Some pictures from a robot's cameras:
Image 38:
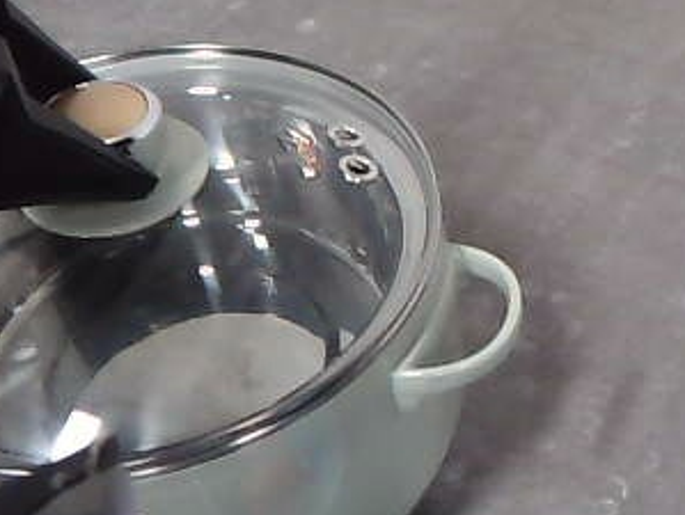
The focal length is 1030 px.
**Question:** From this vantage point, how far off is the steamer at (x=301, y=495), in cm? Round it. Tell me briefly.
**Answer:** Approximately 38 cm.

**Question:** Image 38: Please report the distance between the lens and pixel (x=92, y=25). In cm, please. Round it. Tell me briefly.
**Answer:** It's roughly 79 cm from the lens.

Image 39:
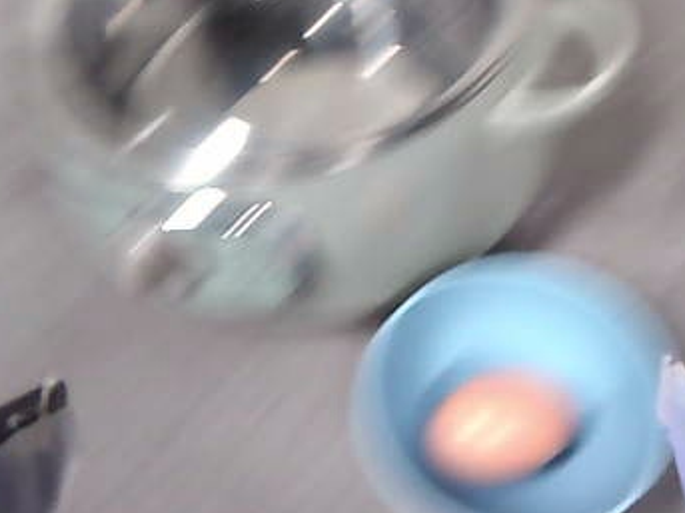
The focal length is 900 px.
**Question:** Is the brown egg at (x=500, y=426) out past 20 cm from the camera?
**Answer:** yes

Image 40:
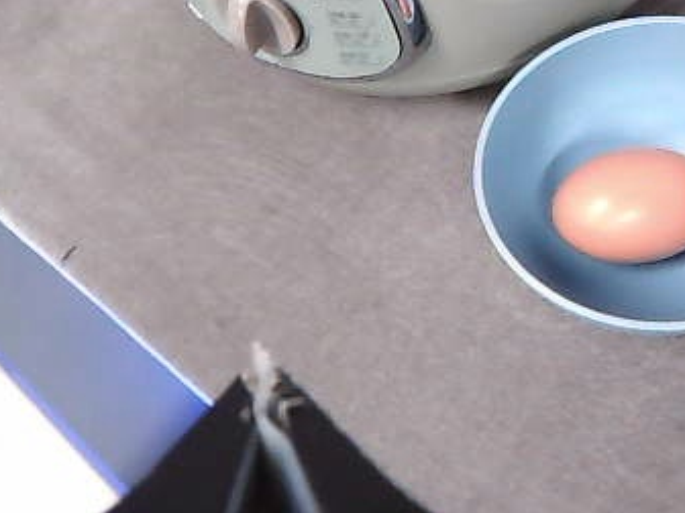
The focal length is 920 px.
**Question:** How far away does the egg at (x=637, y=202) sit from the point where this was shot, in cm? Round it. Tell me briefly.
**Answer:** Looks like 34 cm.

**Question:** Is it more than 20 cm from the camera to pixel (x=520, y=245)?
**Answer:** yes

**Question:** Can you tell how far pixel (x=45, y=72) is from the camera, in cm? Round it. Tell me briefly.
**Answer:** I'd estimate 49 cm.

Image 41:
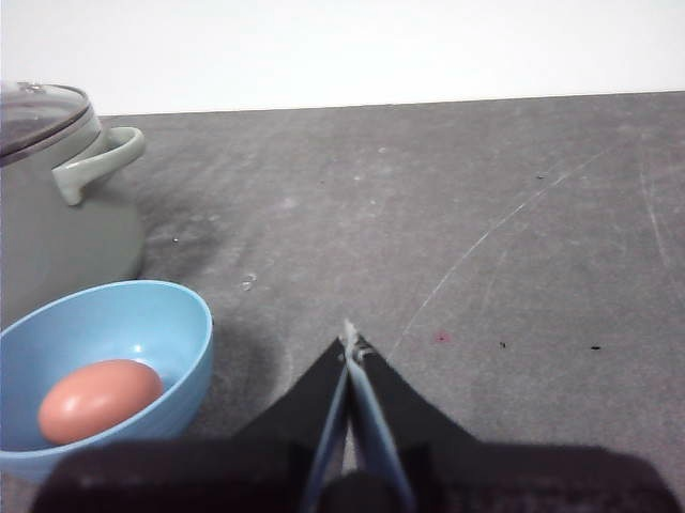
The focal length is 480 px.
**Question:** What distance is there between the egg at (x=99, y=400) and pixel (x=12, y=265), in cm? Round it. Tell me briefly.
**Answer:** Looks like 10 cm.

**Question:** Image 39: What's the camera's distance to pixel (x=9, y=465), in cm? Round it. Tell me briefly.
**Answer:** 11 cm.

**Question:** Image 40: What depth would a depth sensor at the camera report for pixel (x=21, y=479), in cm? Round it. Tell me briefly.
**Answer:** Its depth is about 41 cm.

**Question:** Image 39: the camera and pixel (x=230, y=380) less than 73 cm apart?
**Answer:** yes

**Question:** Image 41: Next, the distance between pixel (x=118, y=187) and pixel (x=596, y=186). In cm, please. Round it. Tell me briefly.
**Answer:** Somewhere around 42 cm.

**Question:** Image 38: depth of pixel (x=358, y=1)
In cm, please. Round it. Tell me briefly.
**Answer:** It's about 79 cm away.

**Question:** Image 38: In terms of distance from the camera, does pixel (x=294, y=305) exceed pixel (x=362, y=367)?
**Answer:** yes

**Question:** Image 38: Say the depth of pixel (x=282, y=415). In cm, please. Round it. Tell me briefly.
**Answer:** 35 cm.

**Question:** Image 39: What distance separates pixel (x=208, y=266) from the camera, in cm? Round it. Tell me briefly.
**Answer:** Somewhere near 39 cm.

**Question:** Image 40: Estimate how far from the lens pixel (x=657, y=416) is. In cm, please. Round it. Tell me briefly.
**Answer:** Roughly 35 cm from the viewpoint.

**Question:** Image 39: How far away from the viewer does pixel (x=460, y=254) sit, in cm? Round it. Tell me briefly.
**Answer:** Approximately 41 cm.

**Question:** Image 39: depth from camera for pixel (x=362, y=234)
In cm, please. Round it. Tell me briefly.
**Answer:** The depth is 37 cm.

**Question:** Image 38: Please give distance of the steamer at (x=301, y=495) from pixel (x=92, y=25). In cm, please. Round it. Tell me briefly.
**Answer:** Somewhere around 52 cm.

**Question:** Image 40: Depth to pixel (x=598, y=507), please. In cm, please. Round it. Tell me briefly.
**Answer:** Its depth is about 35 cm.

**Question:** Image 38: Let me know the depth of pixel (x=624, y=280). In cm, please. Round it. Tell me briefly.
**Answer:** Its depth is about 56 cm.

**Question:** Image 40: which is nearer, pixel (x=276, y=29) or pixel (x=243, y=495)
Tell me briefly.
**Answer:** Closer: pixel (x=243, y=495)

